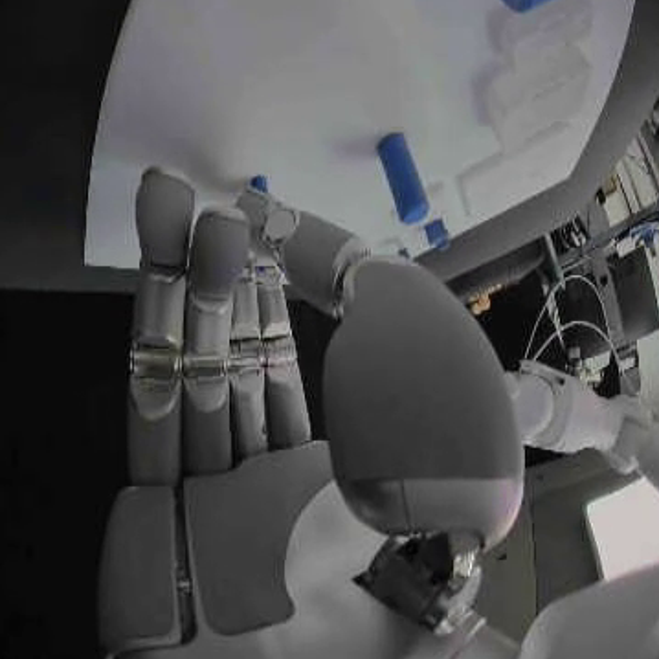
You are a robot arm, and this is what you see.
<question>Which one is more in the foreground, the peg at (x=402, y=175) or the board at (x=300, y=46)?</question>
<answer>The board is closer to the camera.</answer>
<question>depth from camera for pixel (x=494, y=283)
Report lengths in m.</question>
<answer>1.208m from the camera.</answer>
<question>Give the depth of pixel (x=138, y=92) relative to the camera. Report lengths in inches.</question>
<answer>2.1in from the camera.</answer>
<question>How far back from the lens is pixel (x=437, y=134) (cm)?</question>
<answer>Approximately 12.7cm.</answer>
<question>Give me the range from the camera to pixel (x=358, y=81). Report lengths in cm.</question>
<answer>About 8.2cm.</answer>
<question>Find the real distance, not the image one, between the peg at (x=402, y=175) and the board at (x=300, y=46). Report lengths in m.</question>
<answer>About 0.068m.</answer>
